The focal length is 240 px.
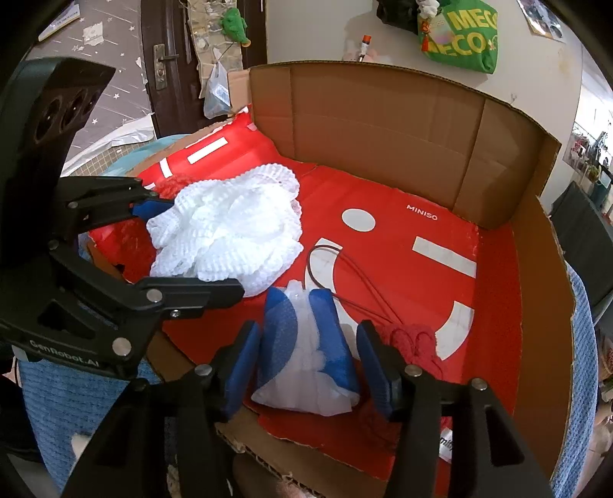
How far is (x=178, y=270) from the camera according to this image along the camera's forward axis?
100mm

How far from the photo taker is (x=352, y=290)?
0.160 meters

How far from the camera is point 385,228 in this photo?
20.5cm

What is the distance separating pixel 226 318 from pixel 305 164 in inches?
8.88

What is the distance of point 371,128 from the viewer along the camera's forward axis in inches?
8.37

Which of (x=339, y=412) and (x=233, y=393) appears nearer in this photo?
(x=233, y=393)

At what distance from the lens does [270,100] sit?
9.72 inches

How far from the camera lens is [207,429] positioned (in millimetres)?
48

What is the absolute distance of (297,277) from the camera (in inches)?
6.56

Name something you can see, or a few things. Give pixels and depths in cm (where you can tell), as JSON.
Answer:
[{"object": "blue-and-white pouf", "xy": [307, 356], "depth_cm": 11.2}, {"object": "green bag", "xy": [464, 38]}]

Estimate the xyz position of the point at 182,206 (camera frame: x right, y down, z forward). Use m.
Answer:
(-0.065, -0.031, 0.109)

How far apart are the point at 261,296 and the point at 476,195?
228 millimetres

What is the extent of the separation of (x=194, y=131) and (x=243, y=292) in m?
1.319

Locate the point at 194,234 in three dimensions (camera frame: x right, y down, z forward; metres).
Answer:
(-0.054, -0.015, 0.102)

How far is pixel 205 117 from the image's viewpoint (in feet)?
3.381

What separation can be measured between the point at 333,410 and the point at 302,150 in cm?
28.8

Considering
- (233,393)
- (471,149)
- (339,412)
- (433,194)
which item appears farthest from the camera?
(433,194)
